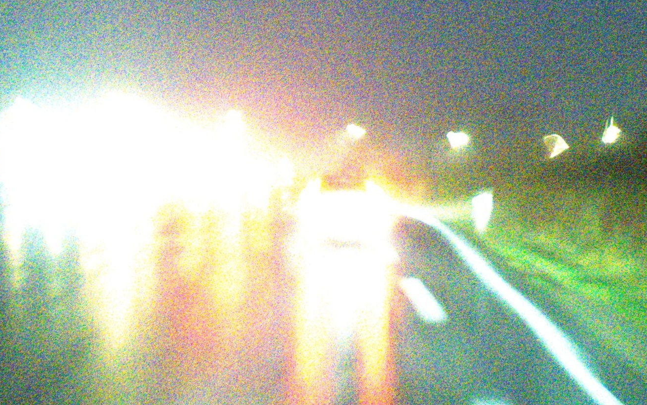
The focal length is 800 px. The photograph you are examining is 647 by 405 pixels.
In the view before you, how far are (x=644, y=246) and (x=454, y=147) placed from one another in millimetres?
26928

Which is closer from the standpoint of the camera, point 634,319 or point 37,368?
point 37,368

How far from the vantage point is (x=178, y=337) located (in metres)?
7.51

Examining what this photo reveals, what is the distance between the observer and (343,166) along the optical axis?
621 inches

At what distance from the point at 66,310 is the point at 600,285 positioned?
6792 millimetres

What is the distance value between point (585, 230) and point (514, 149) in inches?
536

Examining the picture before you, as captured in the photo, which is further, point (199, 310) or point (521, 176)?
point (521, 176)

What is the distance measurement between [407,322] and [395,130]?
172ft

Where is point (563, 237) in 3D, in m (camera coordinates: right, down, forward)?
(5.86, 0.83, 19.07)

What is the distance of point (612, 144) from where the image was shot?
24.2m

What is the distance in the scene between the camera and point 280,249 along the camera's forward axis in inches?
607

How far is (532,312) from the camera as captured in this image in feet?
28.1

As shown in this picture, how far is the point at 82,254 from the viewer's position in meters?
14.4

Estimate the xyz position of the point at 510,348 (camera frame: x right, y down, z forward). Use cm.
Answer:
(163, 121, 688)

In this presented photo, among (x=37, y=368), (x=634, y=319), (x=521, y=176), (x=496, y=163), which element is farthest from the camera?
(x=496, y=163)

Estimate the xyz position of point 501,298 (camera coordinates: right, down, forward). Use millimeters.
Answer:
(2218, 1136, 9805)

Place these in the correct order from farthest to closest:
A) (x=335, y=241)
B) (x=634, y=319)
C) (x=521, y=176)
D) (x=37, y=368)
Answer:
(x=521, y=176) > (x=335, y=241) > (x=634, y=319) > (x=37, y=368)

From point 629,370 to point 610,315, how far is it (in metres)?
2.58

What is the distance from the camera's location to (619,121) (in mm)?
24598

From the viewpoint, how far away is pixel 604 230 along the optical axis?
20.6 metres

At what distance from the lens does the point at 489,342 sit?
7131 millimetres

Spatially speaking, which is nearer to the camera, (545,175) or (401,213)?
(401,213)

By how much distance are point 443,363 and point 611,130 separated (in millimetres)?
20545
